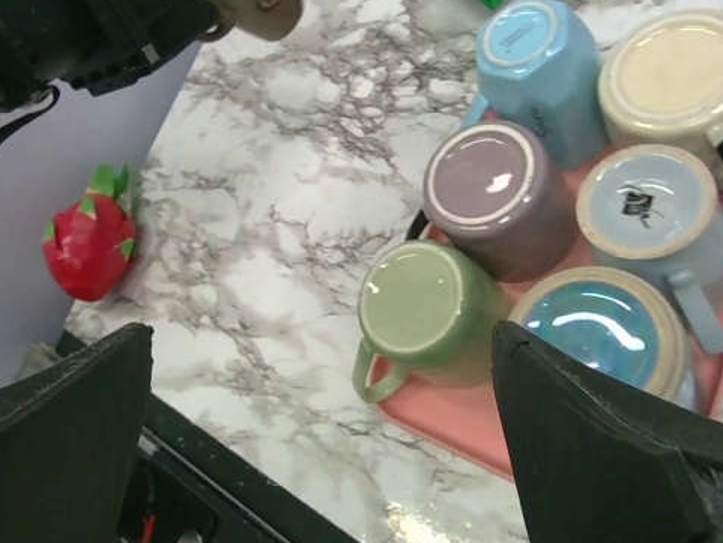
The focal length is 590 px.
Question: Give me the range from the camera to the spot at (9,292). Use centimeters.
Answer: 68.4

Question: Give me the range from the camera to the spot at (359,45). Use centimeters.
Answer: 59.8

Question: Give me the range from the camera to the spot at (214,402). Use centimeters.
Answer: 54.3

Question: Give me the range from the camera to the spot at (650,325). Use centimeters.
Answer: 26.8

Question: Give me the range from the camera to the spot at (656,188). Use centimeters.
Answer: 31.2

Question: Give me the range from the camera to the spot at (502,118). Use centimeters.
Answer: 39.3

